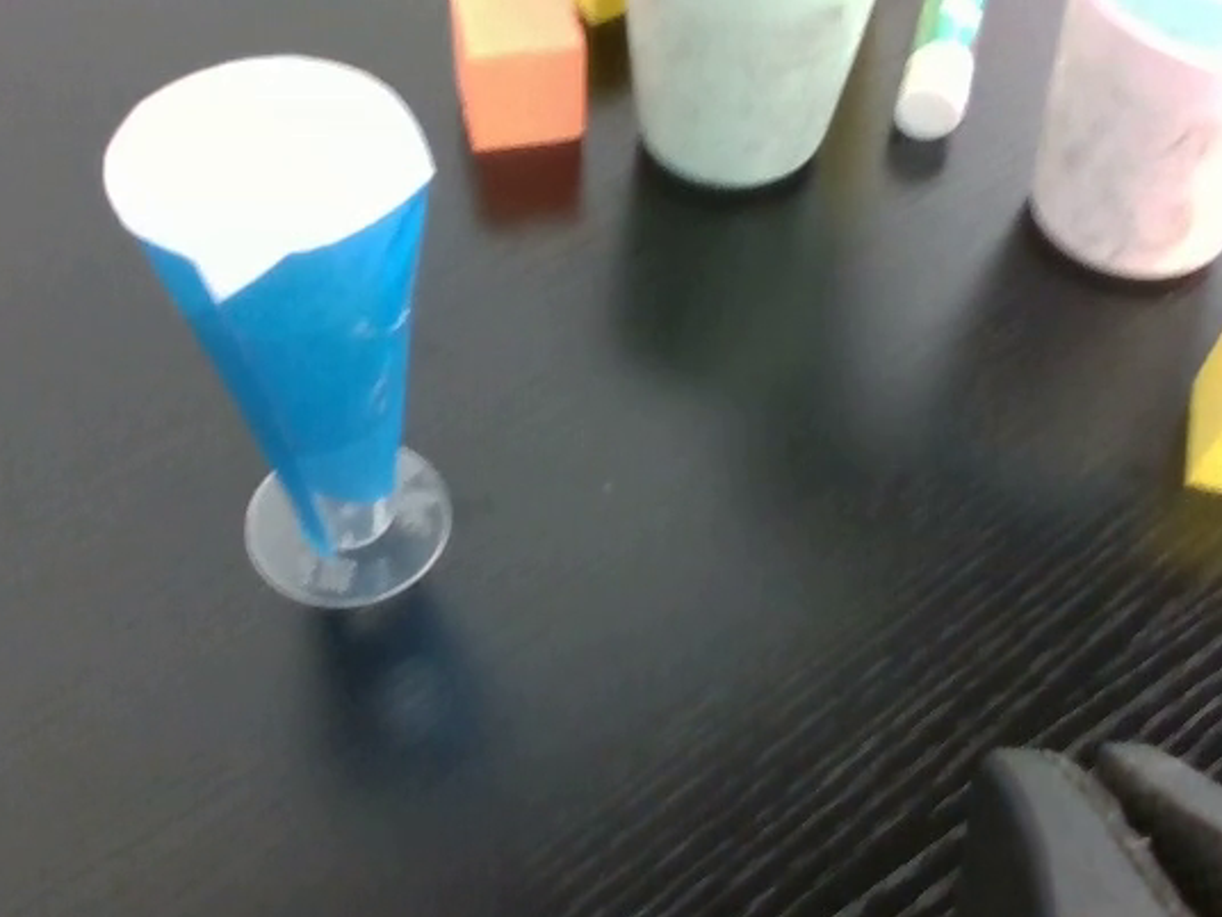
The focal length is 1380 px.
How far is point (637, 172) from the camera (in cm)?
43.6
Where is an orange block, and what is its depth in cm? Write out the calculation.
Location: (518, 39)
Edges: (457, 67), (584, 54)
Span in the image = √((584 - 457)² + (67 - 54)²) = 128 px
Real span ≈ 3.8 cm
Depth = focal length × real span / span in the image = 1380 × 3.8 / 128 = 41.0 cm
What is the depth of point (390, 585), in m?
0.343
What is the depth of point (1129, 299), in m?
0.401
